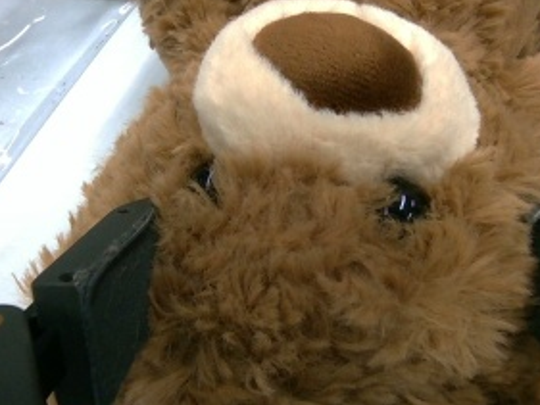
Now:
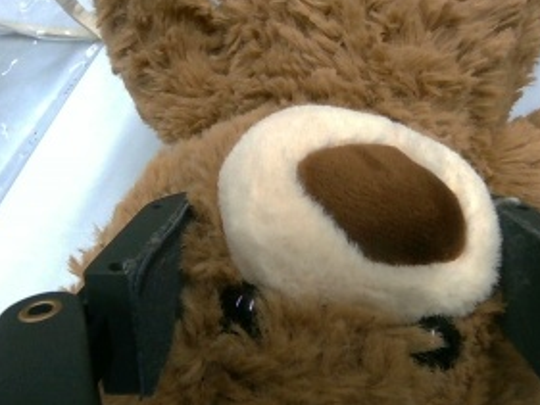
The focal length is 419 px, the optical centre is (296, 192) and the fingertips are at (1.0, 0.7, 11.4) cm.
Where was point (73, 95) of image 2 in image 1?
[104, 50]
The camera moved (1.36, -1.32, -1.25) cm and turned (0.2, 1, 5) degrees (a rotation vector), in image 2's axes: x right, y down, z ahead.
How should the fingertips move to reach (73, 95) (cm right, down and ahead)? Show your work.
Match in image 1: (104, 50)
Lens distortion: small
With the camera's turn undone = (104, 50) rotated by (-0.2, -1, -5) degrees = (84, 68)
Disparity in y = 68 - 95 = -27 px
Pixels from centre = 68 - 192 = -124 px
Depth = (focal length * move down - pixels from centre * move ahead) / disparity = (419 * (-1.32) - (-124) * (-1.25)) / (-27) = (-553.08 - 155) / (-27) = -708.08 / (-27) = 26.2 cm
Right of the camera = (x - centre x) * depth / focal length = (73 - 296) * 26.2 / 419 = -13.9 cm
Down from the camera = (y - centre y) * depth / focal length = (95 - 192) * 26.2 / 419 = -6.1 cm
Offset = (right, down, depth) - fingertips = (-13.9, -6.1, 26.2) - (1.0, 0.7, 11.4) = (-14.9, -6.8, 14.8) cm
Is that point where the fingertips would close? no
